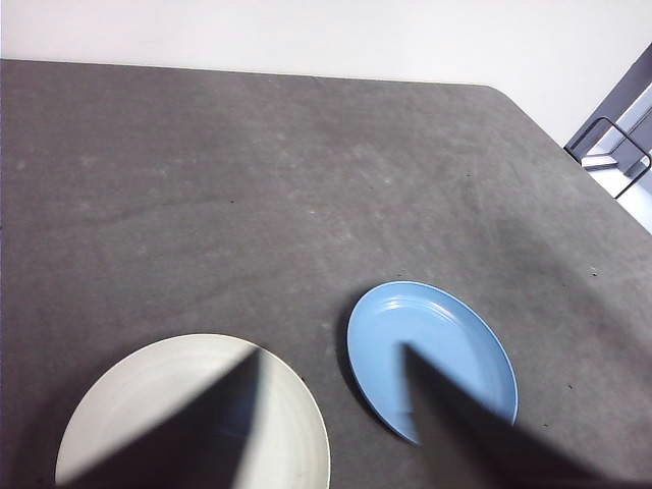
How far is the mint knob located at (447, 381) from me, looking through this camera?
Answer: I don't see the mint knob anywhere in the frame.
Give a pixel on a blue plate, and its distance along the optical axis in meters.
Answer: (448, 337), 0.548 m
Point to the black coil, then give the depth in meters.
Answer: I'd need a view that shows the black coil, and this one doesn't.
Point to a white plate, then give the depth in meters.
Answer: (154, 409), 0.387 m
